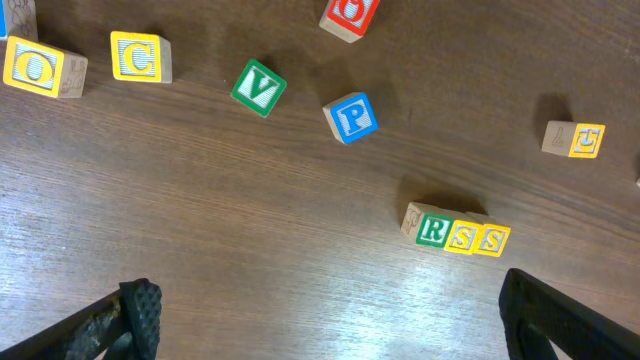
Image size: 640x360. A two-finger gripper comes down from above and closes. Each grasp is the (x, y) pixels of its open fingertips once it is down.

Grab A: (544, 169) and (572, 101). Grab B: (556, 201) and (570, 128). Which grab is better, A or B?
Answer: A

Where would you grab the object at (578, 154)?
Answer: [[556, 174], [572, 98]]

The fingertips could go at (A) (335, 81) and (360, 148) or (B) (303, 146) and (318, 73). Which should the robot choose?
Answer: A

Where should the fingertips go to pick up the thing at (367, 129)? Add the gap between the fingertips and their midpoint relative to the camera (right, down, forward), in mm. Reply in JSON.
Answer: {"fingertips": [[317, 130], [375, 102]], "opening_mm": 53, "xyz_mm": [21, -53, 268]}

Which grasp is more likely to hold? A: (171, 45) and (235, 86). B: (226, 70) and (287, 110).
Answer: B

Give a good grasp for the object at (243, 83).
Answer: [[229, 68], [287, 108]]

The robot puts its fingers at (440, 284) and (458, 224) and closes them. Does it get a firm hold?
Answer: No

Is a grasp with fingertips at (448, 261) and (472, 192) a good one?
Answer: Yes

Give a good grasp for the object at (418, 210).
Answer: [[441, 252], [458, 199]]

